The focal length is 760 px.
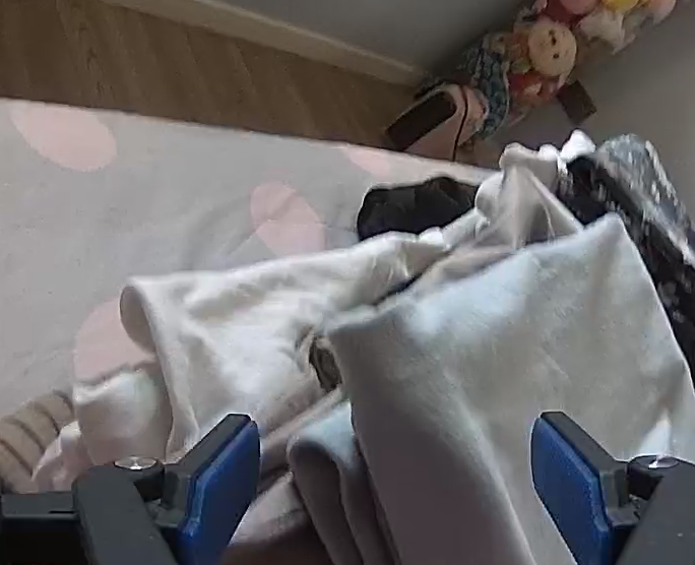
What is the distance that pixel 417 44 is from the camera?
79.77 inches

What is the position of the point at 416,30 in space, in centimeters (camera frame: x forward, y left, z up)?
(194.9, -17.9, 67.4)

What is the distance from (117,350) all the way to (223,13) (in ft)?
4.41

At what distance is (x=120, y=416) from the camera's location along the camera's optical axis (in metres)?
0.18

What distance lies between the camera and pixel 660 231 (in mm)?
474

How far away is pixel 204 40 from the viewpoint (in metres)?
1.51

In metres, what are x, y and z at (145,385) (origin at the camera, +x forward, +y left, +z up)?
(0.184, 0.051, -0.026)

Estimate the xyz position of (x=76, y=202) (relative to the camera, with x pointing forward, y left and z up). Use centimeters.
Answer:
(36.5, 13.7, 3.9)

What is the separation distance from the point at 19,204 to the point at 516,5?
2.00 metres

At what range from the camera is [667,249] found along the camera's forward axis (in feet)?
1.55

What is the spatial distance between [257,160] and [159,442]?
371 mm

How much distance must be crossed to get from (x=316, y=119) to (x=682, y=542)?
1.68 m

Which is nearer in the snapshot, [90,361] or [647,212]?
[90,361]

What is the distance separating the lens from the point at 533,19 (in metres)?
2.01

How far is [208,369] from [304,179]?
0.39 meters

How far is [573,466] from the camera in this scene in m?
0.11

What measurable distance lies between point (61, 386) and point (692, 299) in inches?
15.11

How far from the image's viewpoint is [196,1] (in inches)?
57.35

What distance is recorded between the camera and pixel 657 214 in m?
0.48
